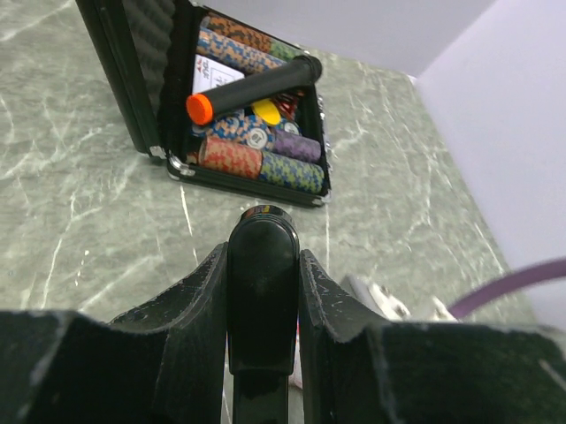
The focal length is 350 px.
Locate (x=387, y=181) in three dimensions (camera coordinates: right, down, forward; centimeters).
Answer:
(18.0, -5.6, 58.9)

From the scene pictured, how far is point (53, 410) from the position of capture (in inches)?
1.41

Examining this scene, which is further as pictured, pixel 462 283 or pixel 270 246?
pixel 462 283

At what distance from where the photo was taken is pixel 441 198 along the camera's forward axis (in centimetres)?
64.9

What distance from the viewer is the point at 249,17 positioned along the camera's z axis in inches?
22.50

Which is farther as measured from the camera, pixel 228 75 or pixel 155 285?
pixel 228 75

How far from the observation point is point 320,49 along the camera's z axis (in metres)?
0.679

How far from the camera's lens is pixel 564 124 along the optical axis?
60.0cm

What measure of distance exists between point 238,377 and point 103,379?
10.6 centimetres

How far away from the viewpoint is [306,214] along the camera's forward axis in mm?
467

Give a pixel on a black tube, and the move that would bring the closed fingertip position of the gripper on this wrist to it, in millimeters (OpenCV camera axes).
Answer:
[265, 81], offset (-15, -189, 297)

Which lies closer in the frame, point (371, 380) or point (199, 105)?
point (371, 380)

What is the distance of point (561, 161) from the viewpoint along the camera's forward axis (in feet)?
1.986

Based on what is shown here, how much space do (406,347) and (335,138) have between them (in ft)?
1.855

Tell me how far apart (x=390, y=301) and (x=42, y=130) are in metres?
0.368

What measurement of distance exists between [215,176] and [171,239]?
0.085 m

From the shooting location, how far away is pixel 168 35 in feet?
1.389

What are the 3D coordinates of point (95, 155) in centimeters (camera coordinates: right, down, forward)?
(-19.6, -6.3, 36.3)
